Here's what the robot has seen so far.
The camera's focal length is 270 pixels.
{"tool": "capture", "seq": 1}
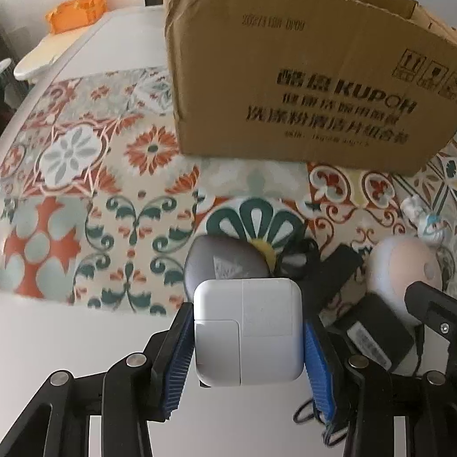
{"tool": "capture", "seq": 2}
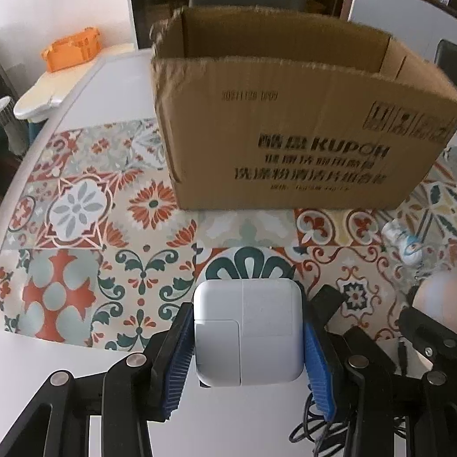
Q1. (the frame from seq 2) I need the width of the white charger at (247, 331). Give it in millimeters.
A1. About 41 millimetres across.

